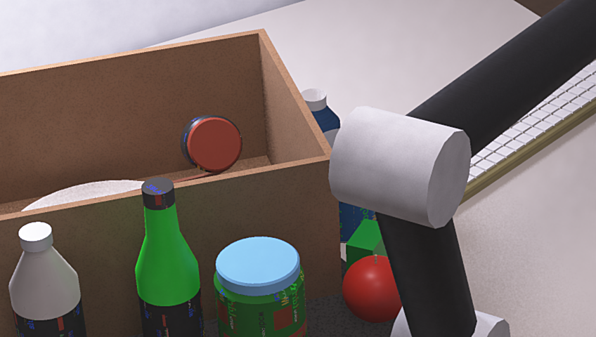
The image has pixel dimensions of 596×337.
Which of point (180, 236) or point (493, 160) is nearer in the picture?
point (180, 236)

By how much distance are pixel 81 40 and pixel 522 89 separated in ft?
3.113

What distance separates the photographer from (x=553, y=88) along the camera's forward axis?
1396 mm

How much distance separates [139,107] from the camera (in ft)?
6.118

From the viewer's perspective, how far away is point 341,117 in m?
2.022

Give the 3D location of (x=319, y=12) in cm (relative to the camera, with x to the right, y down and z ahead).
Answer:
(3.0, -22.1, 227.0)

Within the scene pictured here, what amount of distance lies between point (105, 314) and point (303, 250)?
8.42 inches

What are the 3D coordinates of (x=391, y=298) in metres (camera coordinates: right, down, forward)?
(0.095, 0.132, 1.627)

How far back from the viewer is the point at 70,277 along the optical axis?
1.511 m

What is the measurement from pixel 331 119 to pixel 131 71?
23.5 centimetres

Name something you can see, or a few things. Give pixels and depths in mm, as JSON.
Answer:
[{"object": "bottle", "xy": [166, 269], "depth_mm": 1499}]

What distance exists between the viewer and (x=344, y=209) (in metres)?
1.762

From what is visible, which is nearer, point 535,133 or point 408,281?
point 408,281

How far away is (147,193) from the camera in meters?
1.468

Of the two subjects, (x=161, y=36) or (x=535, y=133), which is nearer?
(x=535, y=133)

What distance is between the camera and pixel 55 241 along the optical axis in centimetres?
158.1

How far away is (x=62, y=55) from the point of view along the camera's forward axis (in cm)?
215.4

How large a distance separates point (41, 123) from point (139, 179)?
14.2 centimetres
